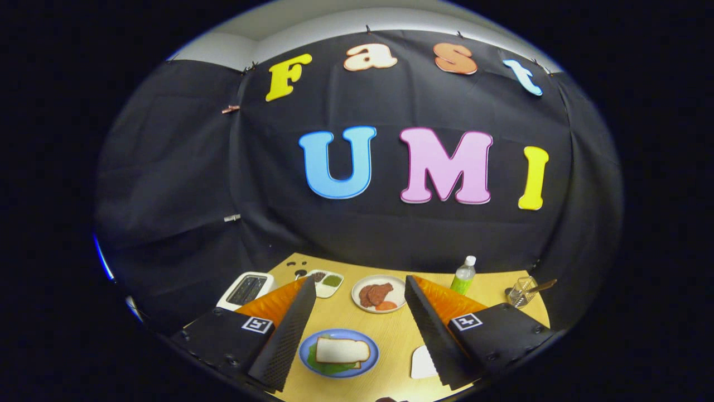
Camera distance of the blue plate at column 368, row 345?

approx. 35.0 cm

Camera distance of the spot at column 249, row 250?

approx. 95.6 cm

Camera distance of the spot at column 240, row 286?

approx. 39.2 cm

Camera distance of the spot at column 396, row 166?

approx. 65.7 cm

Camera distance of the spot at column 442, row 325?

approx. 7.3 cm

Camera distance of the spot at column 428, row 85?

approx. 52.0 cm

